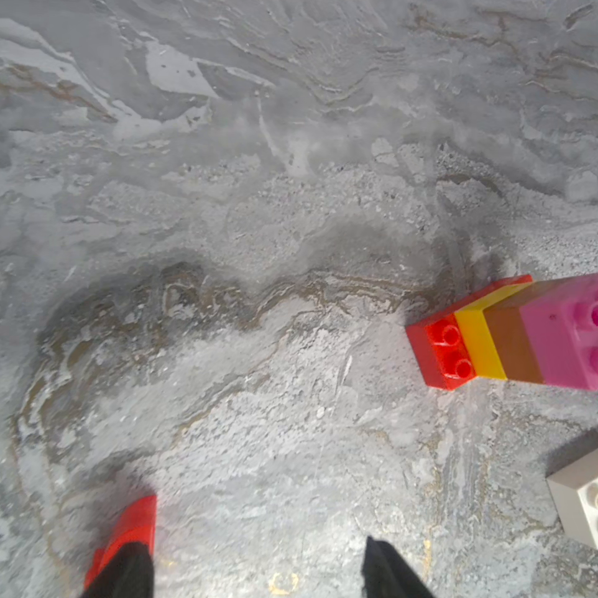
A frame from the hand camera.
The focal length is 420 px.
Moving the yellow brick at 473,326 which way, left or right, would make it less off-centre in the picture?
A: right B: left
B
To look directly at the pink brick at 593,339, should a person facing the camera head-on turn left or right?
A: left B: right
A
In which direction, rightward or leftward from the camera, would a sideways sweep of the pink brick at 593,339 bring it into contact with the yellow brick at 473,326?
A: leftward B: rightward
A
